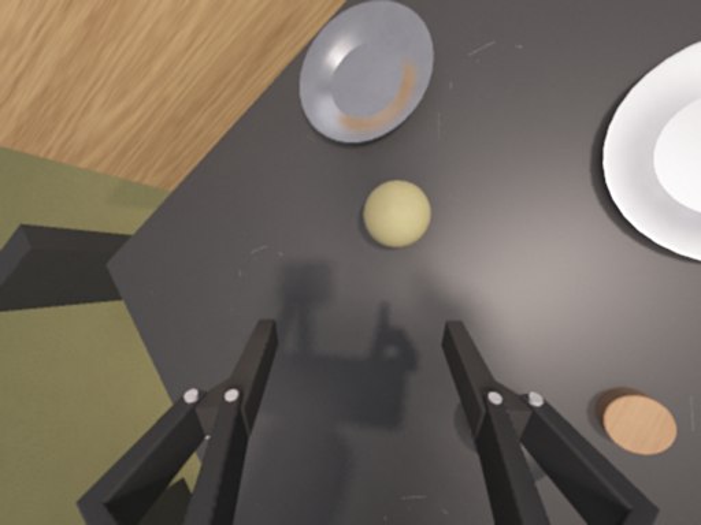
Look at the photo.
the cylinder near (635, 420) further than 500 millimetres from cam
Write 1 for yes and 0 for no.
0
Let me know the depth of the plate near (366, 71). Spell it out.
three hundred fifty-five millimetres
What's the depth to the ball near (397, 213)? Spell it out.
two hundred seventy-seven millimetres
